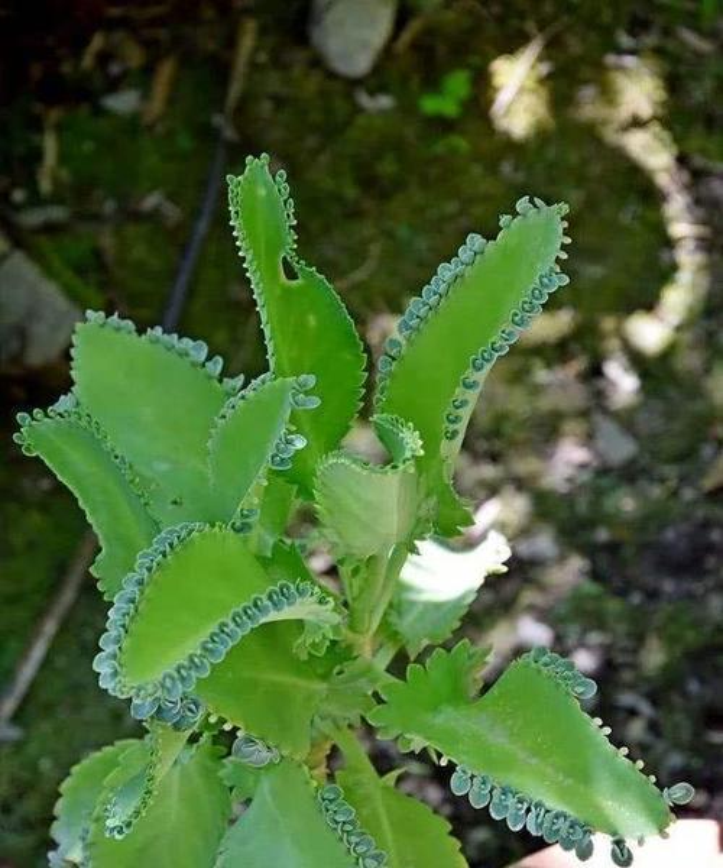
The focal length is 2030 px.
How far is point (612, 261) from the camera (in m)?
1.230
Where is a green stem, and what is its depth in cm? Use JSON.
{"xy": [386, 586], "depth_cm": 64.8}
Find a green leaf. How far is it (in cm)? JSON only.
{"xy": [295, 313], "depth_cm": 61.8}
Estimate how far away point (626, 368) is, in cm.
119.2
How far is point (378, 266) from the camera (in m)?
1.215
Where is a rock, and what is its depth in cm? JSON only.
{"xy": [612, 441], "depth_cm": 116.5}
